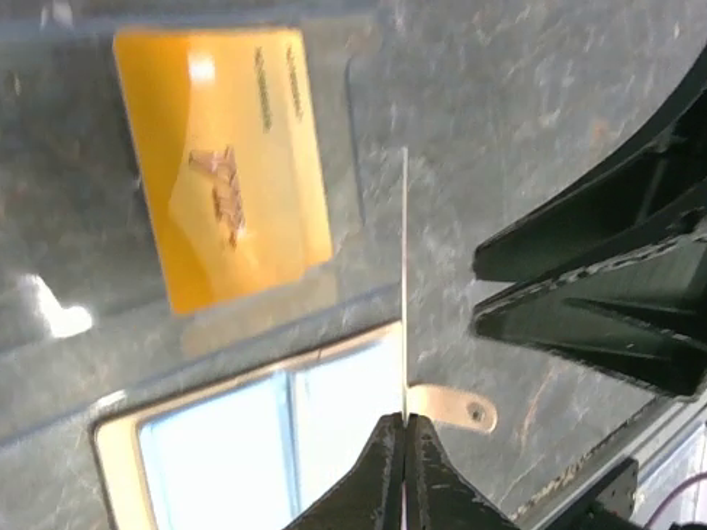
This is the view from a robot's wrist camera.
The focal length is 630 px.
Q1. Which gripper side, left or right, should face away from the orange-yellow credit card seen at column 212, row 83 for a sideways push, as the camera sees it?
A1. Right

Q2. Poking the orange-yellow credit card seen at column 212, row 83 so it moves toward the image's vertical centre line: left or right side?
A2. Left

